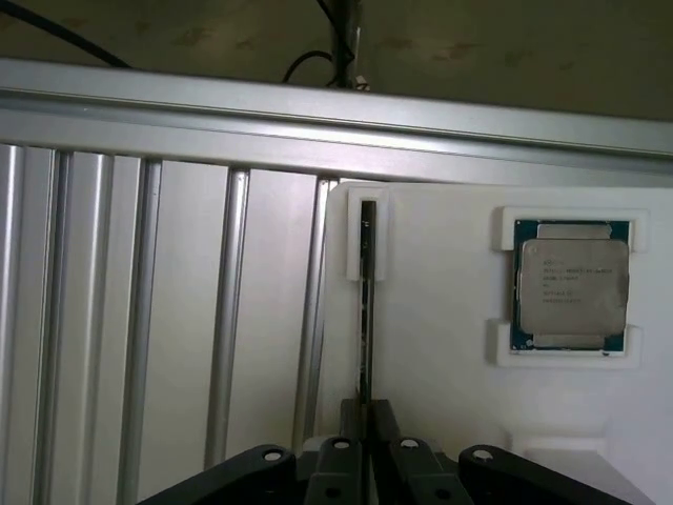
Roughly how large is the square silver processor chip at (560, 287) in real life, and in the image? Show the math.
Physical size ≈ 4.1 cm
Endpoints: (519, 287), (627, 287)
Size in pixels = 627 - 519 = 108 px
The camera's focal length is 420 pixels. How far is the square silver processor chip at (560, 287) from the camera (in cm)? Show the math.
Depth = focal length · physical size / size in pixels = 420 · 4.1 / 108 = 15.9 cm
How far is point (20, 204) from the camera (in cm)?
18.4
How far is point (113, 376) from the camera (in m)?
0.19
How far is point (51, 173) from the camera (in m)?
0.18
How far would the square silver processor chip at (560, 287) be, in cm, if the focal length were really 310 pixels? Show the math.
Depth = focal length · physical size / size in pixels = 310 · 4.1 / 108 = 11.8 cm
